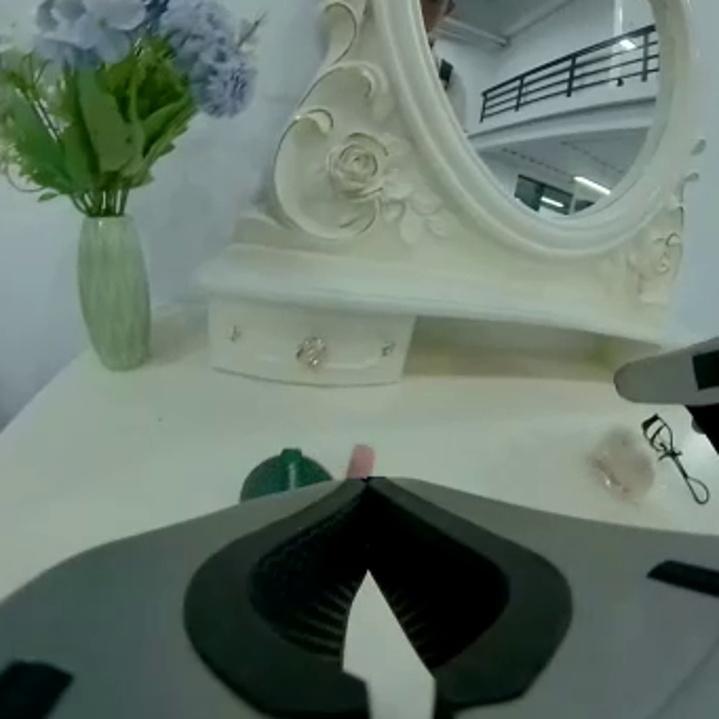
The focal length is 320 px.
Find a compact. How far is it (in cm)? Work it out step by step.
Position in the image: (283, 473)
Edges: (244, 481), (318, 461)
Size in pixels = √((318 - 244)² + (481 - 461)²) = 77 px
Real size ≈ 4.3 cm
Distance = focal length · real size / size in pixels = 320 · 4.3 / 77 = 17.9 cm
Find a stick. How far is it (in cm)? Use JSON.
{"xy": [361, 458], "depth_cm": 20.2}
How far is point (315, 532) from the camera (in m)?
0.075
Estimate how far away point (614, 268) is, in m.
0.402
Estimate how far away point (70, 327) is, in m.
0.362
